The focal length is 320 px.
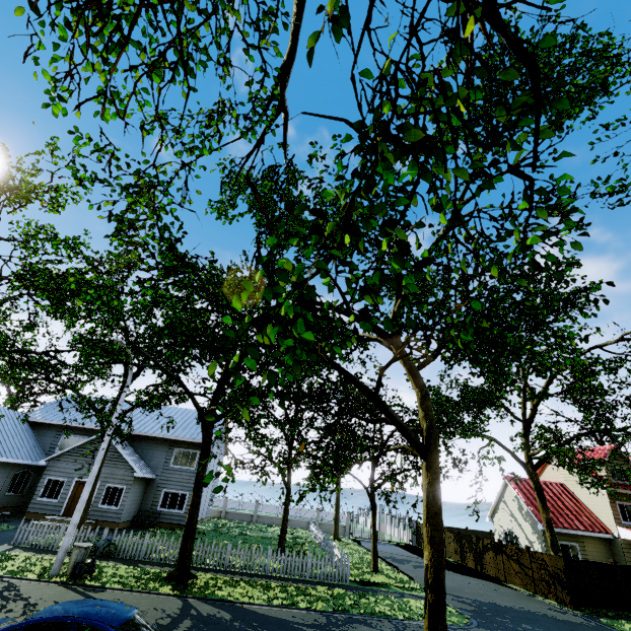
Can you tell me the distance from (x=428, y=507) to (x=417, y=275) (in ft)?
17.2

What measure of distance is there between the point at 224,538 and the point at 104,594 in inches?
545

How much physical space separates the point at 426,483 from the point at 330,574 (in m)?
13.5

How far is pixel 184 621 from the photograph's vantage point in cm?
960

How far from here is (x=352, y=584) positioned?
15.8 meters

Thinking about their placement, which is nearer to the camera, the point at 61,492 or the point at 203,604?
the point at 203,604

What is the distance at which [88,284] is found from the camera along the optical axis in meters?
5.58

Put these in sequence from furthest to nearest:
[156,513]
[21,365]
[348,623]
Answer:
[156,513] → [21,365] → [348,623]

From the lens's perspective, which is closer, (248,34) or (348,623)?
(248,34)

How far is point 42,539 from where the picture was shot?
15148 mm

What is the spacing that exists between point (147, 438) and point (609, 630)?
29.5m

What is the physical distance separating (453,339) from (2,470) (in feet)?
97.8

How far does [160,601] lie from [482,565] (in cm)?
2368

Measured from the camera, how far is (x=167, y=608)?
410 inches

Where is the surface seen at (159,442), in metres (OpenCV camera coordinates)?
(-12.79, 10.46, 26.43)

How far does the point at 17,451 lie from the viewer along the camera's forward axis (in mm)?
22303

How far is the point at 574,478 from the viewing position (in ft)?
88.4

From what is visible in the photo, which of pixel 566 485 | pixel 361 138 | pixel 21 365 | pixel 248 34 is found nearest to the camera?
pixel 361 138

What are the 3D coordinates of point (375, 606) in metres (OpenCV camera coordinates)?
(2.41, 11.62, 12.89)

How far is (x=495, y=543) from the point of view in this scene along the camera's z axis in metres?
23.0

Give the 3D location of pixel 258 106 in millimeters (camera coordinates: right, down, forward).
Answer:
(-914, -3333, 5192)

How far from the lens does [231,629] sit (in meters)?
9.46

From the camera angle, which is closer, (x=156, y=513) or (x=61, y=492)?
(x=61, y=492)
